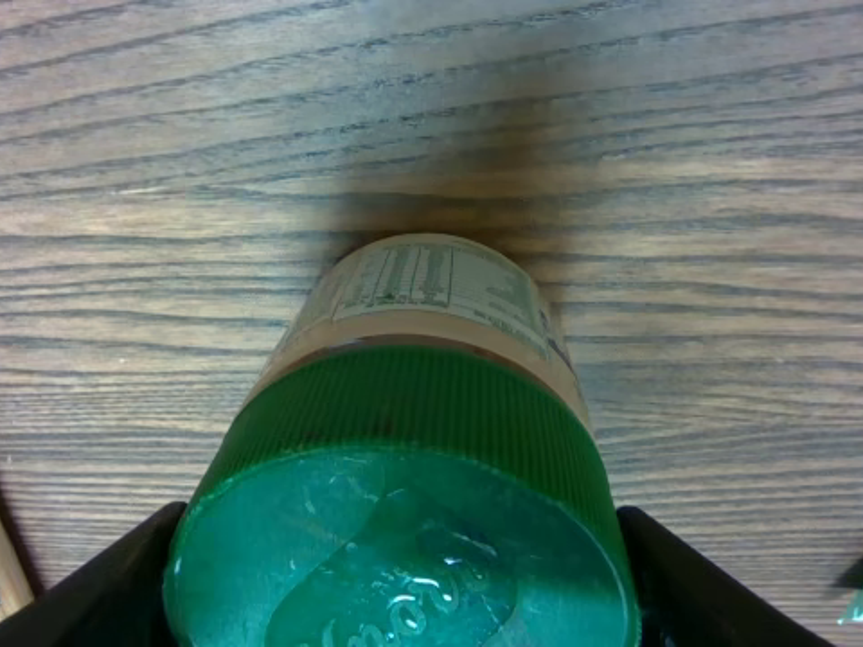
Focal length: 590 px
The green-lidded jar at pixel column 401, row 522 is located 25 mm from the end effector's fingertips.
